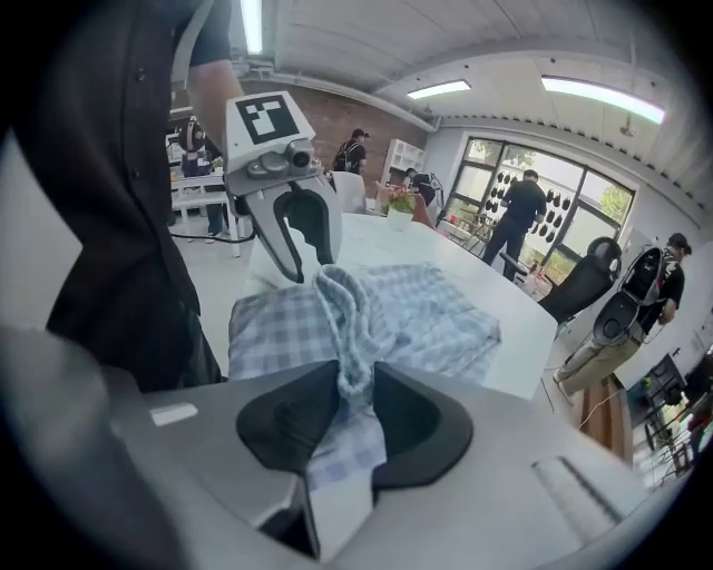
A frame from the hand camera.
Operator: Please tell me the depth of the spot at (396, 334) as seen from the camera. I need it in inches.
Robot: Close to 6.9 in.
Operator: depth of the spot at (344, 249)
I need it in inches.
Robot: Looks like 13.6 in.
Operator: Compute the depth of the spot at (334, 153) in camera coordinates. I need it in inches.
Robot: Looks like 123.1 in.
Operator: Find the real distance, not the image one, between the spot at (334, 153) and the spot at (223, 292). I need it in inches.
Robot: 139.6 in
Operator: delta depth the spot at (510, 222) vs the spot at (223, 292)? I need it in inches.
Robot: Roughly 15.9 in.
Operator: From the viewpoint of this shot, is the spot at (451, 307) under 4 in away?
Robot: nope
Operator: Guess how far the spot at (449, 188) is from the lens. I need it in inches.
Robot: 140.0 in from the camera.
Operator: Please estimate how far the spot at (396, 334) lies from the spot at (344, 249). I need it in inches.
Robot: They're about 8.7 in apart.
